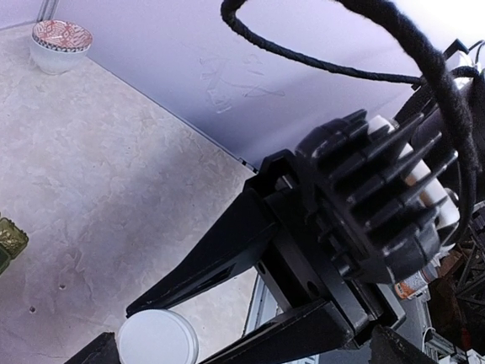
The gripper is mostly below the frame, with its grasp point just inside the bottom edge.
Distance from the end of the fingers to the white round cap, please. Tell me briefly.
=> Around 0.031 metres to the white round cap.
